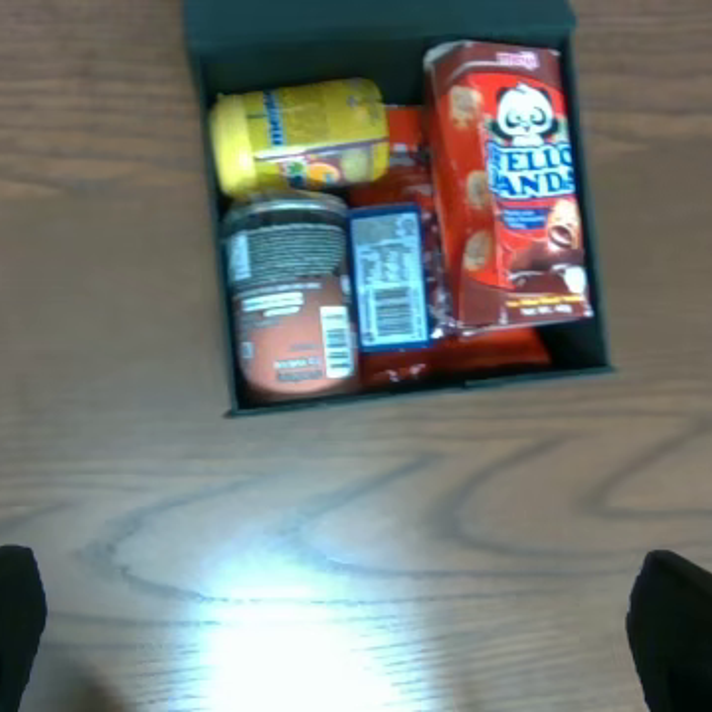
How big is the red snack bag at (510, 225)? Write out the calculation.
Physical span ≈ 13.9 cm
Edges: (490, 44), (521, 325)
Apparent span = √((521 − 490)² + (325 − 44)²) = 283 px
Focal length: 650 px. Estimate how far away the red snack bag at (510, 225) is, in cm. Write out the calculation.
Distance from the camera = focal length × physical span / apparent span = 650 × 13.9 / 283 = 31.9 cm
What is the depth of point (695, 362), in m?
0.42
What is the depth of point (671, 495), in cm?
41.3
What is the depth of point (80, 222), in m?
0.38
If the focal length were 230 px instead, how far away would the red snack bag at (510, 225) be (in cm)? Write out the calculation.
Distance from the camera = focal length × physical span / apparent span = 230 × 13.9 / 283 = 11.3 cm
